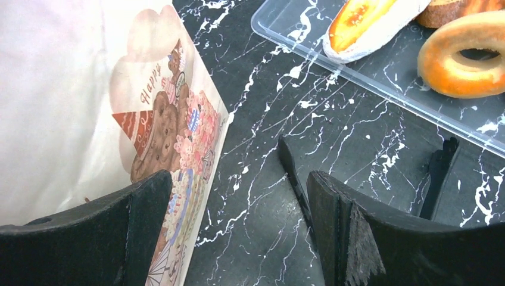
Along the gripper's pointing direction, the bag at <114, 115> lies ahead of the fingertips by 1.0 centimeters.
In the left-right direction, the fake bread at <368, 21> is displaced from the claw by 14.0 centimeters to the right.
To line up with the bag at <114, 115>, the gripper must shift left.
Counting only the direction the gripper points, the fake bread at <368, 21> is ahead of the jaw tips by 20.0 centimeters.
